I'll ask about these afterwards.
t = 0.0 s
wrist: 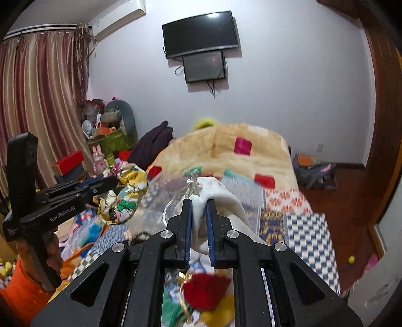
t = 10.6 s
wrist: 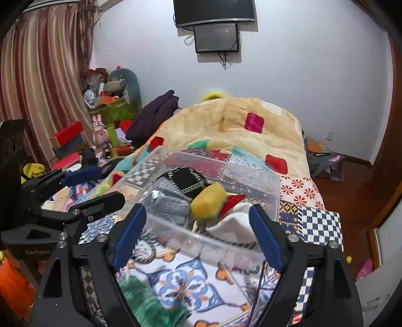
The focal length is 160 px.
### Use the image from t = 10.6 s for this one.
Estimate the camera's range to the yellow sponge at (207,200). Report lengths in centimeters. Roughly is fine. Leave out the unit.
19

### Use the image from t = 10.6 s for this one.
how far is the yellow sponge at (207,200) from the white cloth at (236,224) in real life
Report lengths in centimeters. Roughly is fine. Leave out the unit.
5

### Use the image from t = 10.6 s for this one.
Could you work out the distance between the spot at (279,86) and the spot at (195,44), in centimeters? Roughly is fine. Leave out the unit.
86

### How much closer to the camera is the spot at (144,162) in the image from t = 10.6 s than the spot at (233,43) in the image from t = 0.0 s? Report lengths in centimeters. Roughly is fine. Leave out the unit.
77

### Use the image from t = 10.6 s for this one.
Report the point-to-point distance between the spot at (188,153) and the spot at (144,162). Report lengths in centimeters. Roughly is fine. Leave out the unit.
9

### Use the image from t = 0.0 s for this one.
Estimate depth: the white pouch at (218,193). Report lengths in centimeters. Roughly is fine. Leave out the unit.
12

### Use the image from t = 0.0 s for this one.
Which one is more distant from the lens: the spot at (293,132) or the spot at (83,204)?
spot at (293,132)

